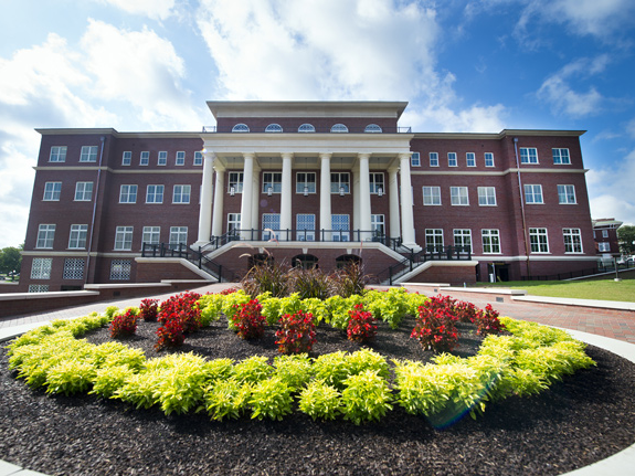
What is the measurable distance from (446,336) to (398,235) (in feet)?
76.2

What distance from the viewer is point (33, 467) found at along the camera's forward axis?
2.30m

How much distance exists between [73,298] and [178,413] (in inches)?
494

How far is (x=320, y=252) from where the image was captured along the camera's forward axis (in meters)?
22.9

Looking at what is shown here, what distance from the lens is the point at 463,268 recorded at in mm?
21457

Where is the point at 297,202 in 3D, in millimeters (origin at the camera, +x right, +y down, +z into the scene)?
(-2005, -3475, 29340)

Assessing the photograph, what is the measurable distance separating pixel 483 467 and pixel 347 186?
28249 mm

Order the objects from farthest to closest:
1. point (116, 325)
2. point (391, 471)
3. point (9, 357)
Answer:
1. point (116, 325)
2. point (9, 357)
3. point (391, 471)

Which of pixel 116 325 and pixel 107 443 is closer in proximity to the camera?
pixel 107 443

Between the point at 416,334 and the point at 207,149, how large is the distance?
24.5 metres

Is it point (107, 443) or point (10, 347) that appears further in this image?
point (10, 347)

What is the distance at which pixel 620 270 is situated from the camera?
28.5 m

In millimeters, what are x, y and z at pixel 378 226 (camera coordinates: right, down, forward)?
(5856, -1090, 29623)

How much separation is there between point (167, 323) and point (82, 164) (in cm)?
3445

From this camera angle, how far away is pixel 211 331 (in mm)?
6463

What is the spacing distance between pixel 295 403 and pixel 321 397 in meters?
0.47

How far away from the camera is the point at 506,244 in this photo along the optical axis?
30818 millimetres

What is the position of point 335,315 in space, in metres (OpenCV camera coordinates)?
(0.36, 1.63, 6.38)

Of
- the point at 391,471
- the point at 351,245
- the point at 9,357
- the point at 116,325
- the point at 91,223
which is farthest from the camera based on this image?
the point at 91,223

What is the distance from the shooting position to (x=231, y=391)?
10.4 feet

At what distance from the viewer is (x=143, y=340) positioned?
5.78 metres

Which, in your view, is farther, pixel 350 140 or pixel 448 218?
pixel 448 218

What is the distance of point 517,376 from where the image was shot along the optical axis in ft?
12.3
